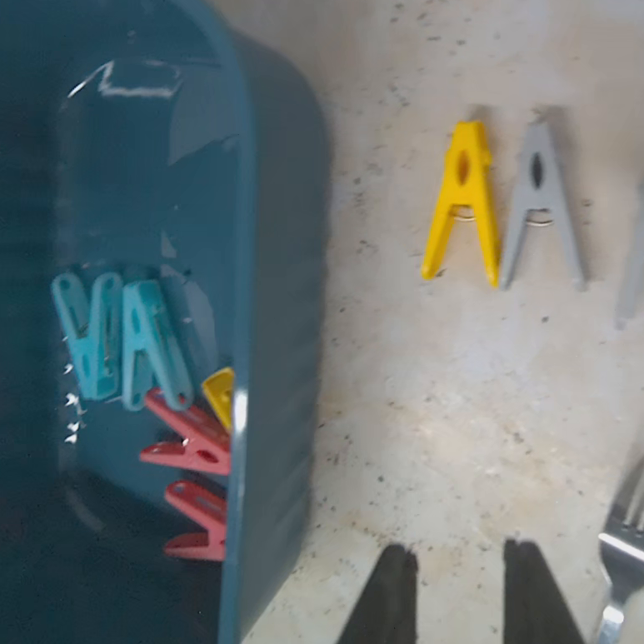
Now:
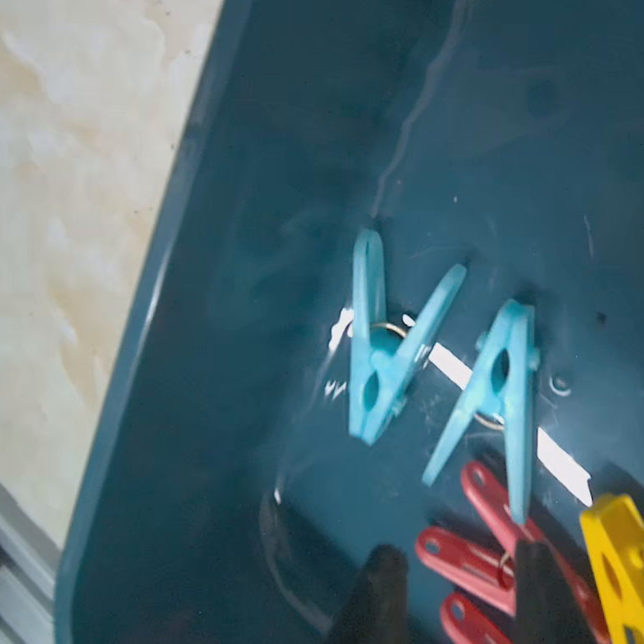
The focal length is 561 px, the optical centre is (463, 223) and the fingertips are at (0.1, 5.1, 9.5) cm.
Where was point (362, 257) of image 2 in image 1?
[60, 291]
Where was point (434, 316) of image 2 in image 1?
[99, 306]
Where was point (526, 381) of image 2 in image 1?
[151, 322]
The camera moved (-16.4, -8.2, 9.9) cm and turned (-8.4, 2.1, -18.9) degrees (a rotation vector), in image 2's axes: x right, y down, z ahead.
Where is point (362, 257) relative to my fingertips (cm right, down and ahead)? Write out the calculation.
Match in image 1: (60, 291)
Lens distortion: small
Without the rotation = (60, 291) rotated by (8.4, -2.1, 18.9) degrees = (37, 68)
Disparity in x = 37 - 362 = -325 px
Pixels from centre = 37 - 463 = -426 px
Depth = (focal length * move right - pixels from centre * move ahead) / disparity = (561 * (-16.4) - (-426) * 9.9) / (-325) = (-9200.4 - (-4217.4)) / (-325) = -4983 / (-325) = 15.3 cm
Right of the camera = (x - centre x) * depth / focal length = (362 - 463) * 15.3 / 561 = -2.8 cm
Down from the camera = (y - centre y) * depth / focal length = (257 - 223) * 15.3 / 561 = 0.9 cm
From the fingertips = (right, down, depth) - fingertips = (-2.8, 0.9, 15.3) - (0.1, 5.1, 9.5) = (-2.9, -4.2, 5.8) cm
Between the fingers? no
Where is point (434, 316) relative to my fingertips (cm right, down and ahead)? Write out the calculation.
Match in image 1: (99, 306)
Lens distortion: small
Without the rotation = (99, 306) rotated by (8.4, -2.1, 18.9) degrees = (74, 97)
Disparity in x = 74 - 434 = -360 px
Pixels from centre = 74 - 463 = -389 px
Depth = (focal length * move right - pixels from centre * move ahead) / disparity = (561 * (-16.4) - (-389) * 9.9) / (-360) = (-9200.4 - (-3851.1)) / (-360) = -5349.3 / (-360) = 14.9 cm
Right of the camera: about -0.8 cm
Down from the camera: about 2.3 cm
From the fingertips = (right, down, depth) - fingertips = (-0.8, 2.3, 14.9) - (0.1, 5.1, 9.5) = (-0.9, -2.8, 5.4) cm
Between the fingers? no
